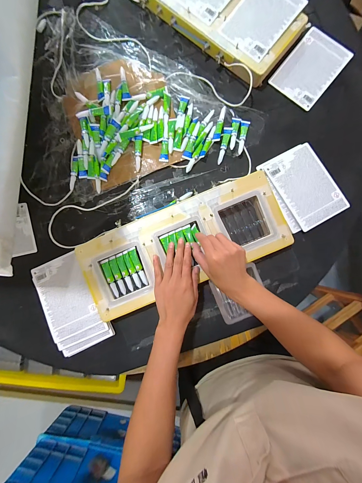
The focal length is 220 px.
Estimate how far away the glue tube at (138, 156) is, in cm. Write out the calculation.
Endpoints: (138, 135), (139, 173)
Physical size ≈ 8.4 cm
Size in pixels = √((139 - 138)² + (173 - 135)²) = 38 px
Depth = focal length · physical size / size in pixels = 220 · 8.4 / 38 = 48.6 cm
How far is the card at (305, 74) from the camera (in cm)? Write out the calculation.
Endpoints: (335, 40), (288, 99)
Physical size ≈ 17.1 cm
Size in pixels = √((335 - 288)² + (99 - 40)²) = 75 px
Depth = focal length · physical size / size in pixels = 220 · 17.1 / 75 = 50.2 cm
